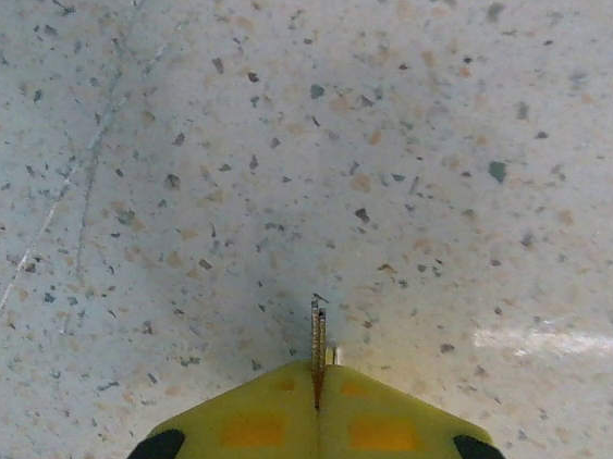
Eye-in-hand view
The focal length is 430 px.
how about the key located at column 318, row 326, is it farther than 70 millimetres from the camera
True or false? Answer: true
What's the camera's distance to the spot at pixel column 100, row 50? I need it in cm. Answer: 9 centimetres or so.
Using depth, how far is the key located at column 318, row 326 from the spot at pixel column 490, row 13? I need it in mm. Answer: That's roughly 70 millimetres.
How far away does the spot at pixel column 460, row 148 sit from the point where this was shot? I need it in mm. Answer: I'd estimate 82 millimetres.
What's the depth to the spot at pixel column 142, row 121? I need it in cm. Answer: Estimated at 9 centimetres.
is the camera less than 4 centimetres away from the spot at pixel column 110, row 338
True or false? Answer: false
